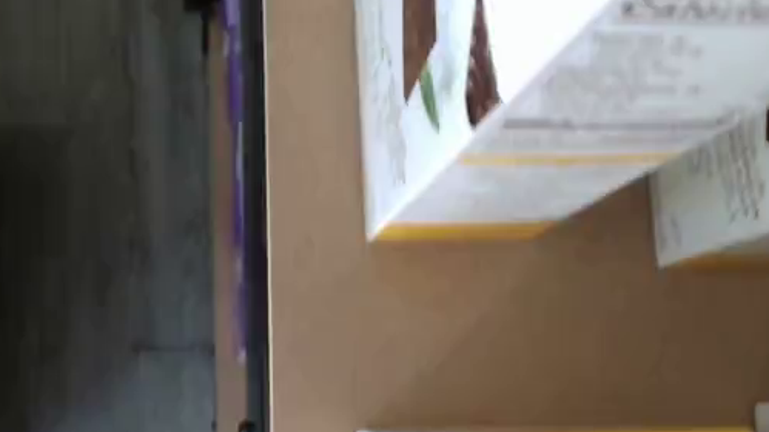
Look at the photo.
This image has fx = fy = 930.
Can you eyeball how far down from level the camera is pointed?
roughly 73 deg
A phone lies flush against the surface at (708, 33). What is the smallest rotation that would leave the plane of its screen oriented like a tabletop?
roughly 90 deg
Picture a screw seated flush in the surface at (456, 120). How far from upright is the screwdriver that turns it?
roughly 90 deg
